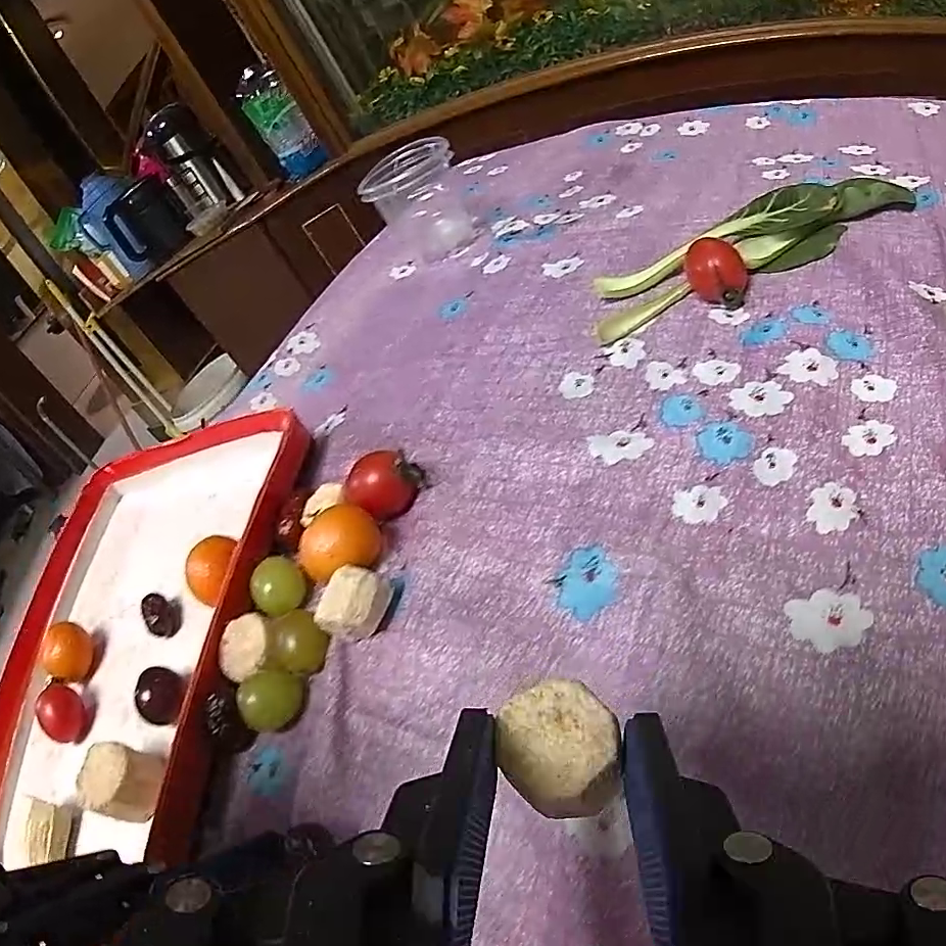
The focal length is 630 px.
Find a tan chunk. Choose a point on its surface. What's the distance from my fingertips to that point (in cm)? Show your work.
Where the fingertips would meet: at (560, 741), depth ≈ 12.9 cm
Tan chunk: at (558, 734), depth ≈ 11.8 cm
Ahead = object depth − fingertip depth = 11.8 − 12.9 = -1.1 cm
Right of the fingertips ≈ -0.1 cm
Down from the fingertips ≈ -0.5 cm
Distance = √(ahead² + right² + down²) = √((-1.1)² + (-0.1)² + (-0.5)²) = 1.2 cm
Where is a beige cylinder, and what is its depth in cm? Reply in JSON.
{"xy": [121, 781], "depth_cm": 20.9}
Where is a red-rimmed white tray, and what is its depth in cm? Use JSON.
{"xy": [143, 508], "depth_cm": 36.3}
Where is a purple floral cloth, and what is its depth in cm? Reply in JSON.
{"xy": [944, 647], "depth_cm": 15.8}
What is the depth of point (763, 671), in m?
0.178
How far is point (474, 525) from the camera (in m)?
0.254
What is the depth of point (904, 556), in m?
0.178
